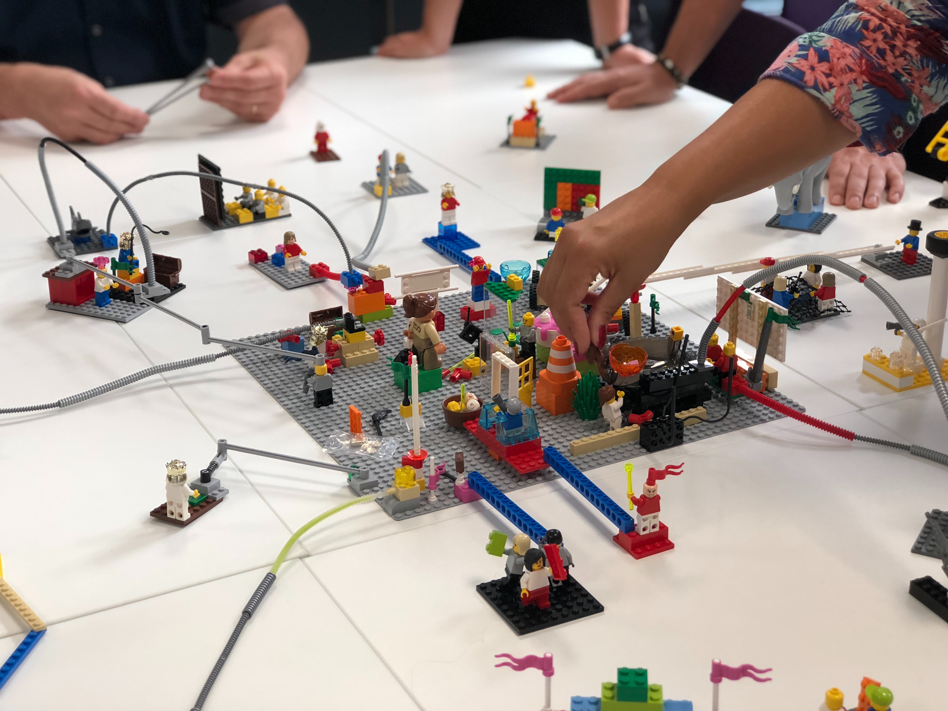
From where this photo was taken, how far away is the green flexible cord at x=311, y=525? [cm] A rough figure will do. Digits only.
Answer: 120
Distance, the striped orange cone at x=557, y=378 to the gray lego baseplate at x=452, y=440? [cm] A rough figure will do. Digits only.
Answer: 10
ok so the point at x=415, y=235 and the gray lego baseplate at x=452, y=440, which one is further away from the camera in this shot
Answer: point at x=415, y=235
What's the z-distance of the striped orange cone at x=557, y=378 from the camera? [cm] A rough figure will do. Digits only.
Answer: 134
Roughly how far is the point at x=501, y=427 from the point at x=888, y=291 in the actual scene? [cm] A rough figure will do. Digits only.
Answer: 44
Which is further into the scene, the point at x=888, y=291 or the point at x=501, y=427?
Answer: point at x=888, y=291
